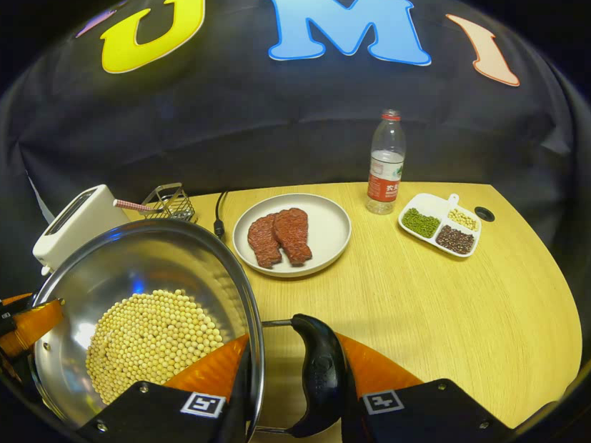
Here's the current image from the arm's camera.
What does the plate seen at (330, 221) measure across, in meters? That'd be about 0.206 meters.
